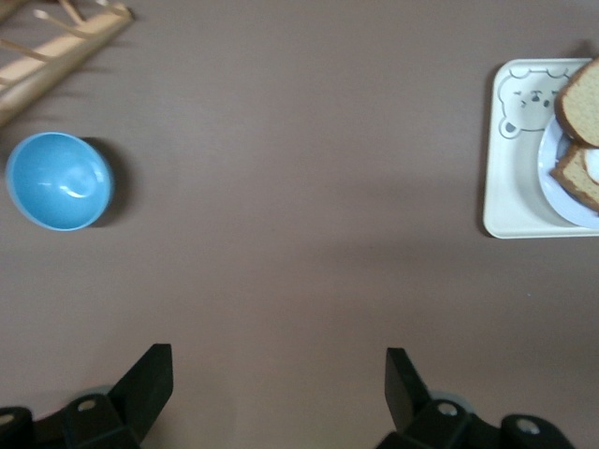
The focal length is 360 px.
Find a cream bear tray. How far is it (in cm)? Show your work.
Position in the image: (518, 212)
Endpoints: (535, 60), (541, 237)
Size in pixels = √((541 − 535)² + (237 − 60)²) = 177 px
Real size ≈ 27.1 cm
Depth = focal length × real size ÷ size in pixels = 360 × 27.1 ÷ 177 = 55.1 cm
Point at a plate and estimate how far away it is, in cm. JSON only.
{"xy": [554, 145], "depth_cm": 52.9}
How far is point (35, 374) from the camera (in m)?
0.60
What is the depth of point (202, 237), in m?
0.57
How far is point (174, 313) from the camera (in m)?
0.59
